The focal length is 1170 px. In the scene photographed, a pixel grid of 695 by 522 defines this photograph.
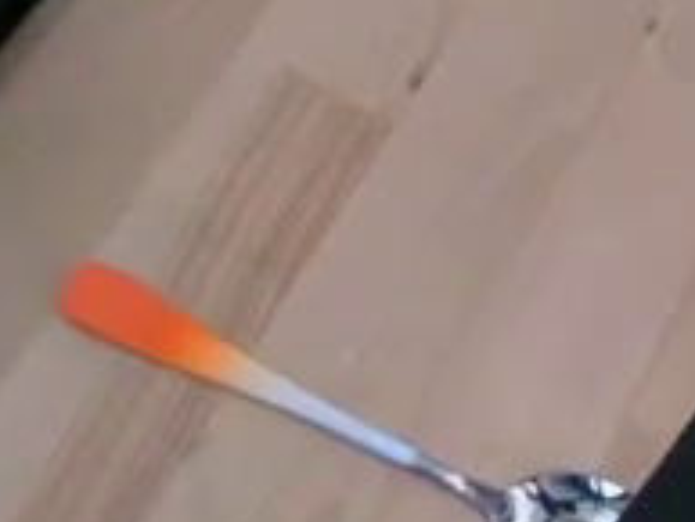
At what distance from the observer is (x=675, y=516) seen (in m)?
0.075

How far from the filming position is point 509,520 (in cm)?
29.8

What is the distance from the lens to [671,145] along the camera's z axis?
337 mm

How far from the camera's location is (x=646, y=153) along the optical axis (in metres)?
0.336

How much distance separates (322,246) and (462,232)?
0.125 feet

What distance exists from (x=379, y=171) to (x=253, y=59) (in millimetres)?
46

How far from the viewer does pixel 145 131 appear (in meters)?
0.326

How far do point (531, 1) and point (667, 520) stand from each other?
0.951ft

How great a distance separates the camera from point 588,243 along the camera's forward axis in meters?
0.325

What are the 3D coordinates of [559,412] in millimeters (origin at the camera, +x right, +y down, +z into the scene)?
(58, 41, 310)

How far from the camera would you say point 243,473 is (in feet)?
0.986

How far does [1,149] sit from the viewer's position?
0.321m

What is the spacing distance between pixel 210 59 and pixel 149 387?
0.091 metres

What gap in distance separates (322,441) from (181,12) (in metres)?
0.124

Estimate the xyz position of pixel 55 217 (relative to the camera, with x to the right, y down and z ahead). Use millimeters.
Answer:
(-70, -11, 317)

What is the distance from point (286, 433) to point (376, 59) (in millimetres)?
109

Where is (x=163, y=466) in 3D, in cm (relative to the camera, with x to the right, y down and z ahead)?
(-4.2, 5.0, 30.0)

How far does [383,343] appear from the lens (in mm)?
313
